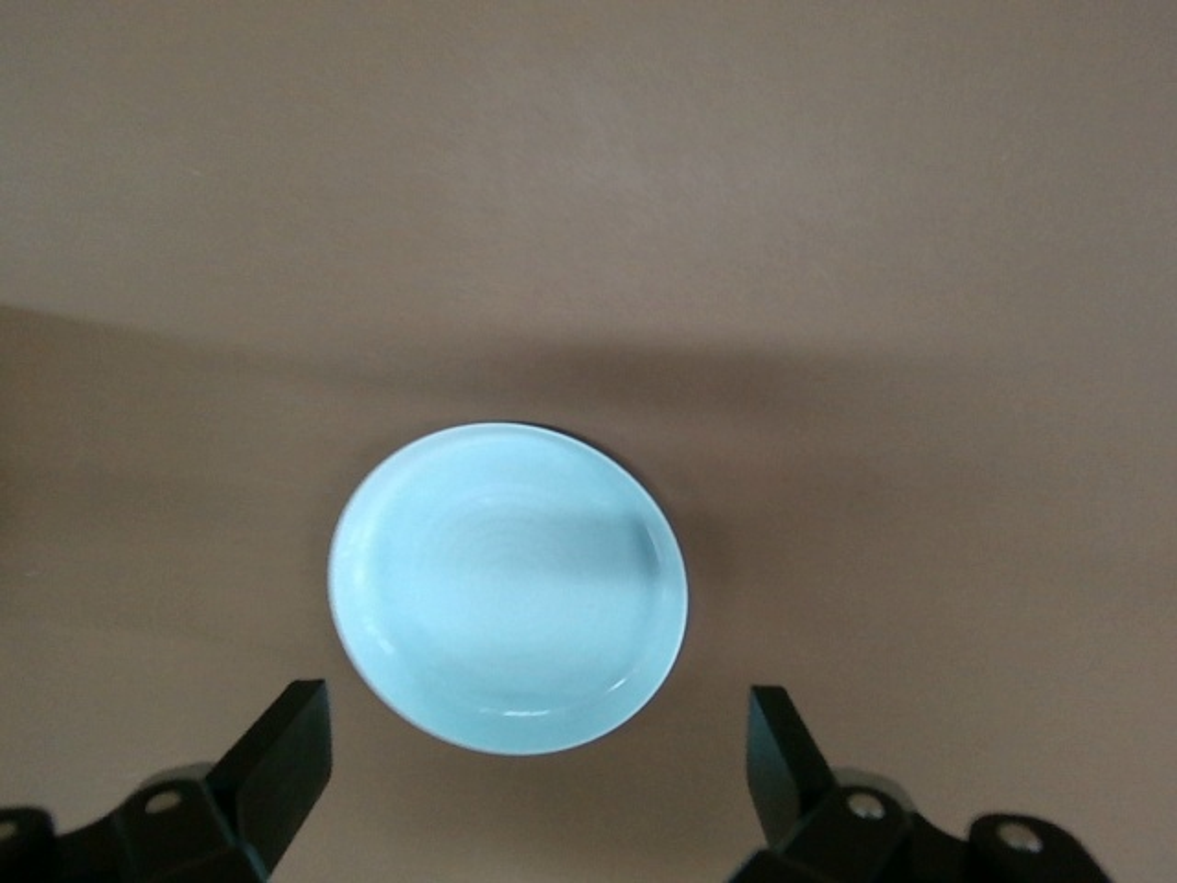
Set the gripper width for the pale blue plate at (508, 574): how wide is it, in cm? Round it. That'd be about 19 cm.
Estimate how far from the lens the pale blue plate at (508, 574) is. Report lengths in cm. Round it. Looks like 37 cm.
